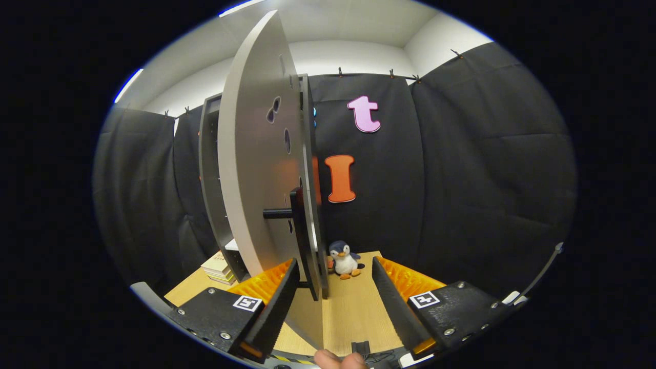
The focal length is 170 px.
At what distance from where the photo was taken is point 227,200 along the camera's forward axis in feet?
0.30

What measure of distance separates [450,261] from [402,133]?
97.7 cm

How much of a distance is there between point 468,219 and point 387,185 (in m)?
0.55

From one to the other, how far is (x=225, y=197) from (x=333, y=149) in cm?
88.0

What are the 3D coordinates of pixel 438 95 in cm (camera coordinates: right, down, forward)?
(64.9, -67.5, 71.0)

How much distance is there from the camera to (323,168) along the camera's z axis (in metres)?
0.94

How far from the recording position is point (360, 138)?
3.014 ft

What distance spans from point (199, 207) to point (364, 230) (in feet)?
3.81

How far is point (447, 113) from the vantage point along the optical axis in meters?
0.70

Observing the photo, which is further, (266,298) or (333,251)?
(333,251)

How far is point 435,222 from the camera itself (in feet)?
3.02

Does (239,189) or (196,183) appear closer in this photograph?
(239,189)

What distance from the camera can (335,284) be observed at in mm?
665

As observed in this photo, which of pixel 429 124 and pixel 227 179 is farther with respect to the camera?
pixel 429 124

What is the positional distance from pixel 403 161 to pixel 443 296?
3.242 feet

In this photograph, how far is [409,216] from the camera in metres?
0.98

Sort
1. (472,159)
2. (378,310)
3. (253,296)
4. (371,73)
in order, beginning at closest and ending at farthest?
(253,296), (378,310), (472,159), (371,73)

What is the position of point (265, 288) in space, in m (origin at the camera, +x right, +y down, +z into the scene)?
(-0.047, 0.076, 0.090)

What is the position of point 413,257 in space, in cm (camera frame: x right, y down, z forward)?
(57.6, 54.3, 102.7)

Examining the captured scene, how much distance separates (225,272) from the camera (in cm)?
59.8

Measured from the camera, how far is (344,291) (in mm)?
607

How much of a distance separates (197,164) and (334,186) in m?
0.97

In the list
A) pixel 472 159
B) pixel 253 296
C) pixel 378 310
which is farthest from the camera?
pixel 472 159
